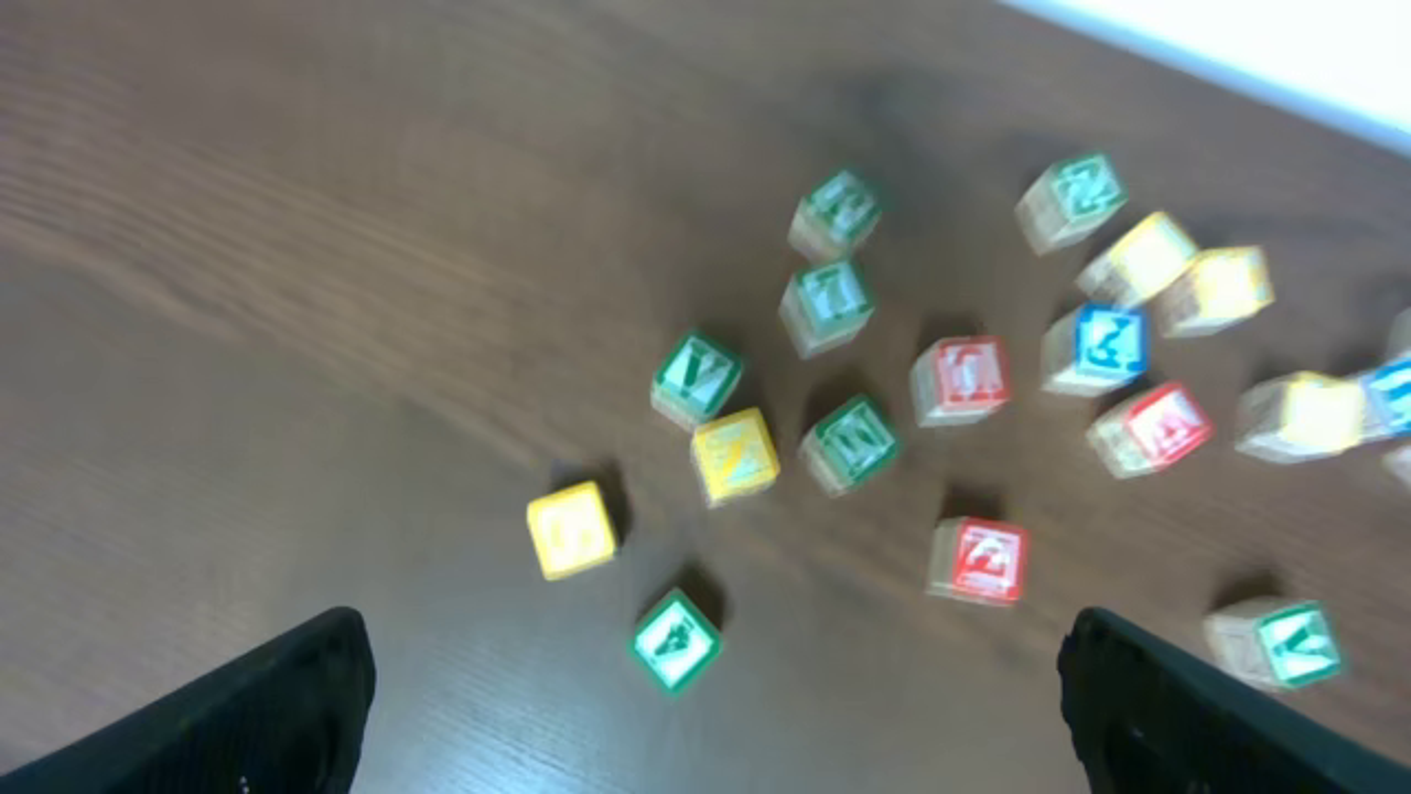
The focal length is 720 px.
the green block at <677, 638> width across = 3.1 cm
the yellow block at <733, 448> width (real) = 3.3 cm
sensor-to-green block at <677, 638> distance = 28.9 cm
